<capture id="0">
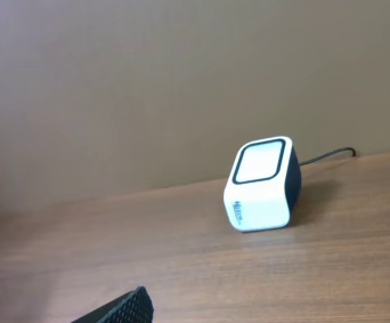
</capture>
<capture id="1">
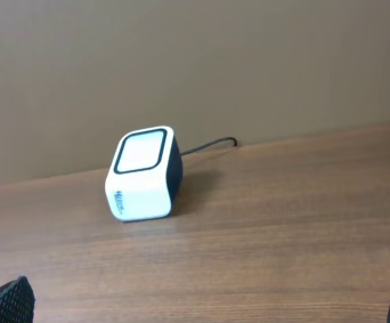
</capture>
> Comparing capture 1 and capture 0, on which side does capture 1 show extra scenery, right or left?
Right.
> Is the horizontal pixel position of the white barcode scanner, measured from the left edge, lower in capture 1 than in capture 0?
Yes.
